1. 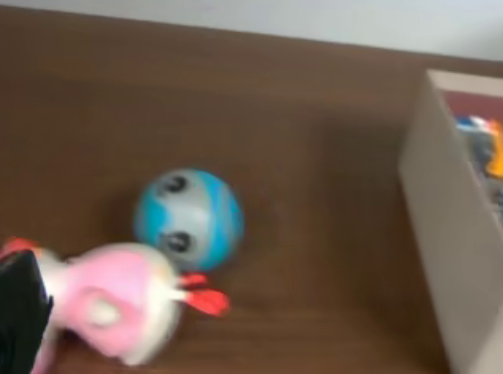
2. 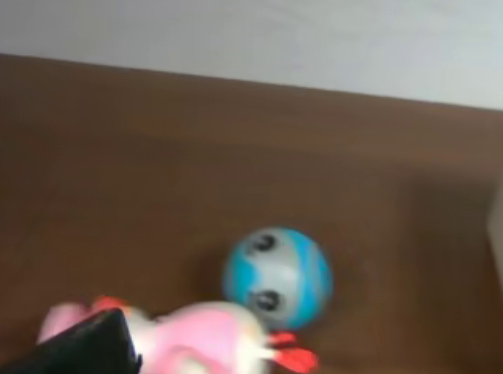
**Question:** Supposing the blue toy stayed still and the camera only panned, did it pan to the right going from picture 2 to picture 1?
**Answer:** yes

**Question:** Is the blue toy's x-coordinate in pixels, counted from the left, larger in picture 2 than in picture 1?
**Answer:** yes

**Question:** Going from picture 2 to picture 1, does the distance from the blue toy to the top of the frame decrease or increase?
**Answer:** decrease

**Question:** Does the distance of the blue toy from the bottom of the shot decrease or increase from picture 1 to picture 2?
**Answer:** decrease

